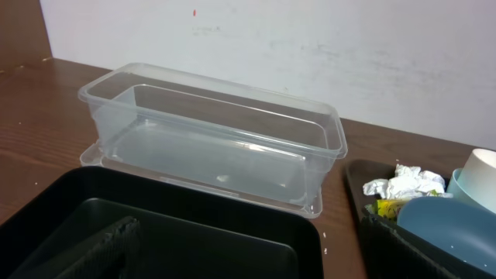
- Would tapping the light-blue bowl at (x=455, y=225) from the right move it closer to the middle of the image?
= yes
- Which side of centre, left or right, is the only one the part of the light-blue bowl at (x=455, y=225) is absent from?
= left
